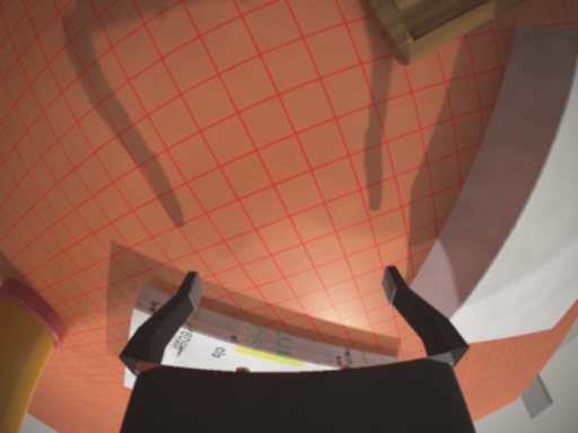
- Still short of the spot at column 383, row 263 after the jaws advance 5 centimetres straight ahead? Answer yes or no.
- No
- how far till the fingertips are even with the spot at column 285, row 319
Report lengths in cm. No need to be exact.
- 2 centimetres
- With a tolerance of 2 centimetres, is the gripper pointed at the spot at column 383, row 263? Answer yes or no.
- No
